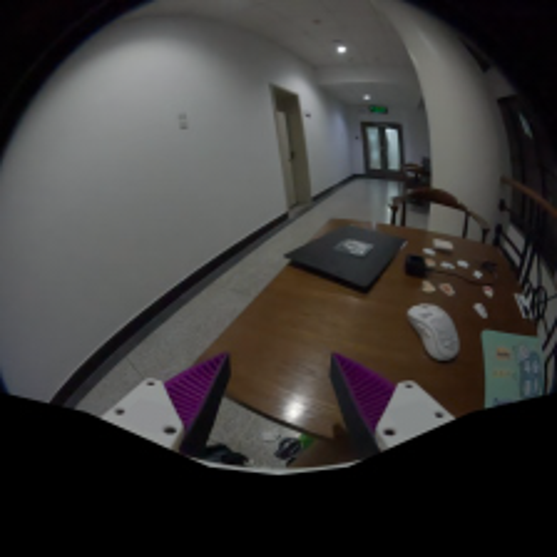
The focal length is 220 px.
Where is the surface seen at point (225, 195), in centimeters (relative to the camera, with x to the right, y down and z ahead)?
(-54.8, -84.0, 206.1)

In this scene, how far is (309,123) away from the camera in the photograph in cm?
324.2

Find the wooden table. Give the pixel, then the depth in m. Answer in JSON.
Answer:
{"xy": [312, 324], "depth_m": 0.362}

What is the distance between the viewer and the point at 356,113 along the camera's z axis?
4.808m

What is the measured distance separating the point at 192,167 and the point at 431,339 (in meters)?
1.985

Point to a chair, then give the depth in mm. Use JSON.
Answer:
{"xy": [433, 197], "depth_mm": 1063}

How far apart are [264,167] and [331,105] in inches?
136.28

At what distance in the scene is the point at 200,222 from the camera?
1.889 m

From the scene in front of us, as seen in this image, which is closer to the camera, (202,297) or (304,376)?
(304,376)

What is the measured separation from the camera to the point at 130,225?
4.234ft

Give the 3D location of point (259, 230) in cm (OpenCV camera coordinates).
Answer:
(-24.2, -60.6, 271.2)

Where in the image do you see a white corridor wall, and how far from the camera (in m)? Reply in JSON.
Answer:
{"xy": [125, 175], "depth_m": 1.119}

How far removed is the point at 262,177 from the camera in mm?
2492

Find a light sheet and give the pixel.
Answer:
(513, 369)

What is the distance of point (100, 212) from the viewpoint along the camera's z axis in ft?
3.418

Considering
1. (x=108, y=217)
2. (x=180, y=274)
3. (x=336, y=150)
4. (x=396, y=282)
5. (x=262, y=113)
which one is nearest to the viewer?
(x=396, y=282)

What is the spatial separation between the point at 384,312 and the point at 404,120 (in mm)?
6941

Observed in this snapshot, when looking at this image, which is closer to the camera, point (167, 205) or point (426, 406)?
point (426, 406)

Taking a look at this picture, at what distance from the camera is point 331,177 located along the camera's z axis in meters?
4.596

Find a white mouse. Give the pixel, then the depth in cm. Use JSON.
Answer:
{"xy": [436, 331], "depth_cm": 25.7}

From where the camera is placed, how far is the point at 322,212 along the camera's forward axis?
3.426 meters

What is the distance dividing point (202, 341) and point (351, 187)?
16.637 feet
